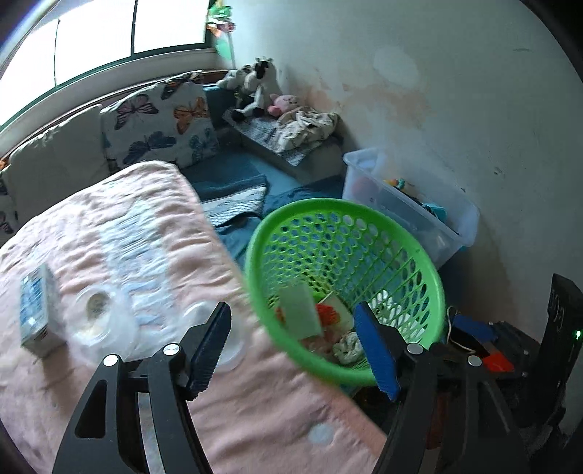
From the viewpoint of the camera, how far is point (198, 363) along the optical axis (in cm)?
6.5

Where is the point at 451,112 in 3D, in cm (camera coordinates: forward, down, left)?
(50.9, -46.2, -54.6)

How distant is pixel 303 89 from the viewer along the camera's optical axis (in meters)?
0.938

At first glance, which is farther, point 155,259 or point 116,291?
point 155,259

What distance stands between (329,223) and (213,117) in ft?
3.575

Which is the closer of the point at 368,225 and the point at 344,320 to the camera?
the point at 368,225

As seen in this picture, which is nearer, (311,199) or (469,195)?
(311,199)

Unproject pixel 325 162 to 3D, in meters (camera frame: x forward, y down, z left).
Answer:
(0.911, -0.369, -0.152)

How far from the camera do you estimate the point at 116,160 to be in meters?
0.730

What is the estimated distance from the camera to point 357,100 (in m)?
0.771

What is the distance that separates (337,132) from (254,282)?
948 mm

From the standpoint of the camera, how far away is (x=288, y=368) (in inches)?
7.06

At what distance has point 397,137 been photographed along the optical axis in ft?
2.389

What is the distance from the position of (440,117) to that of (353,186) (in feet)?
1.430

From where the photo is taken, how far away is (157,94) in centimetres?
71.8

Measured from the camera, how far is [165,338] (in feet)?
0.595

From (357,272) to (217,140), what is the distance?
3.486 feet
